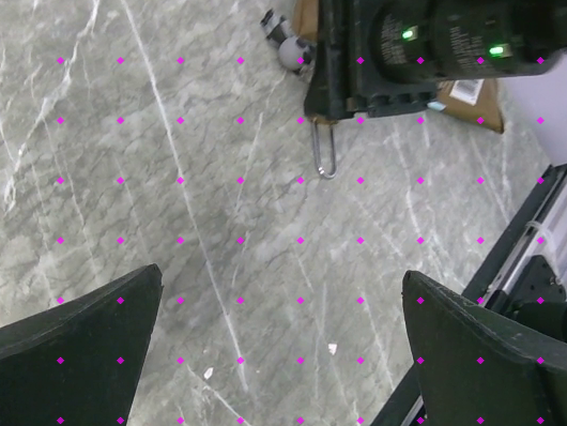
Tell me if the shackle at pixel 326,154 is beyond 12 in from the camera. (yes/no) Yes
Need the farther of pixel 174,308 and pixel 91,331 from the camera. pixel 174,308
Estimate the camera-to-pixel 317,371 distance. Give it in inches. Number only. 13.2
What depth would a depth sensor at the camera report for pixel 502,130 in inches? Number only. 18.9
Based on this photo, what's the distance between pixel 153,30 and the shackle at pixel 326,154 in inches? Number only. 6.9
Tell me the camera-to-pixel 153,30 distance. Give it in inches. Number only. 13.3
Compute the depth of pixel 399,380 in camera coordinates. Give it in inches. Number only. 14.5
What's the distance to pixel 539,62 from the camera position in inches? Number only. 8.0
